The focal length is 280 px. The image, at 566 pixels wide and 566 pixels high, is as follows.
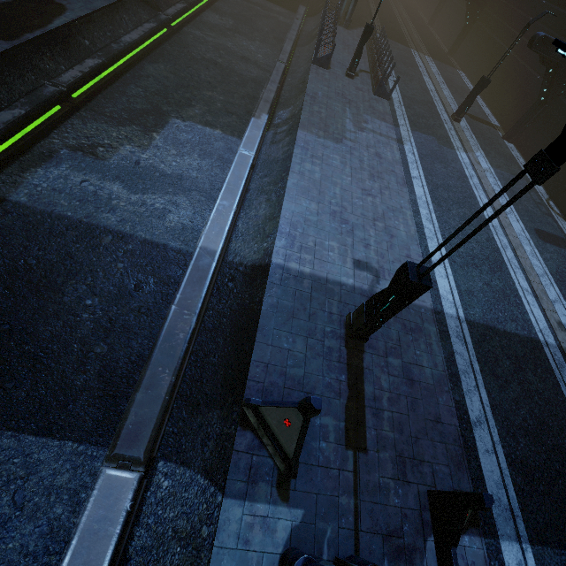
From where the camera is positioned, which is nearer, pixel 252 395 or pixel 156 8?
pixel 252 395

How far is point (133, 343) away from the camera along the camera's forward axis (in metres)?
6.51

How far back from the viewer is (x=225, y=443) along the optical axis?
525 centimetres

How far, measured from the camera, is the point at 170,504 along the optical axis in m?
5.02

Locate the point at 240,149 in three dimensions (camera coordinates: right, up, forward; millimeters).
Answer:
(-1578, 5034, 10633)

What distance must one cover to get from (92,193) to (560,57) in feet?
79.0

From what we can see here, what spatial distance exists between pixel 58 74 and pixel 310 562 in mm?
15172

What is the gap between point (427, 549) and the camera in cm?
500

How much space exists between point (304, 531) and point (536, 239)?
48.8 feet

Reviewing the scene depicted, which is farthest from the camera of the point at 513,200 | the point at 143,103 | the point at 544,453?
the point at 143,103

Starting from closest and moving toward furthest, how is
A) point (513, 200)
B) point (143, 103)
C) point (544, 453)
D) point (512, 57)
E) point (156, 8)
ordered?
1. point (513, 200)
2. point (544, 453)
3. point (143, 103)
4. point (156, 8)
5. point (512, 57)

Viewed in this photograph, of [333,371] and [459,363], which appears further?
[459,363]

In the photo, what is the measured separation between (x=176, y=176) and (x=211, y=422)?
26.6 feet

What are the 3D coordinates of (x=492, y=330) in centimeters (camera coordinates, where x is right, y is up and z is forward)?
(633, -143, 857)

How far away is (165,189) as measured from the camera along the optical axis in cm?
941

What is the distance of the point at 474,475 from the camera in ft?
19.6

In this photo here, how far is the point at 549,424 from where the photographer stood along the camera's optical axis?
725 centimetres

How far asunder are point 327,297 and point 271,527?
478 centimetres

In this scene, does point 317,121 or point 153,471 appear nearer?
point 153,471

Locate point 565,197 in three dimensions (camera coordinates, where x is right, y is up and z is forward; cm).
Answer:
(1515, 458, 1517)

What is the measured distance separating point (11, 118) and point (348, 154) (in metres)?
11.4

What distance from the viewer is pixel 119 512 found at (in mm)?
4414

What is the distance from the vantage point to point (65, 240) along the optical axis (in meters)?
7.43
